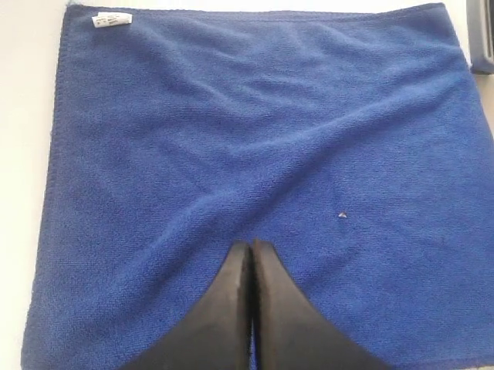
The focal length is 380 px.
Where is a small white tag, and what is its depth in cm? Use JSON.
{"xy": [110, 19], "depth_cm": 32.4}
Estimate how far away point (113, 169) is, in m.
0.266
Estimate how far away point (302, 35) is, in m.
0.324
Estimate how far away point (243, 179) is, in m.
0.269
